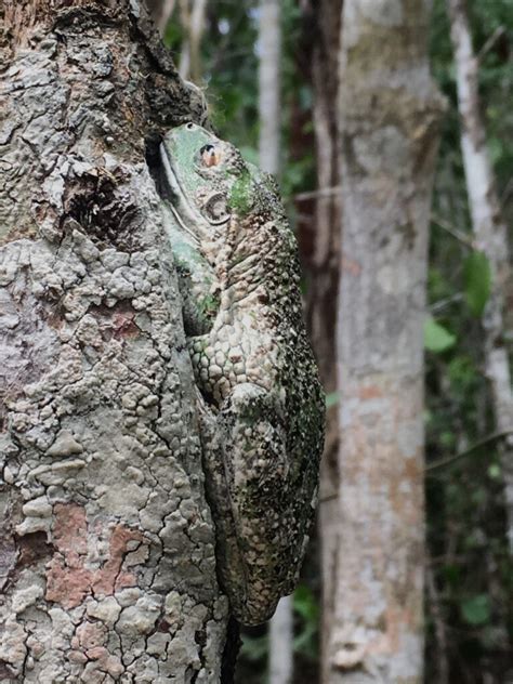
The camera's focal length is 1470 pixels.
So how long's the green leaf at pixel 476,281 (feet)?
0.2 feet
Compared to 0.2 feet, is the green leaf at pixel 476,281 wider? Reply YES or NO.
NO
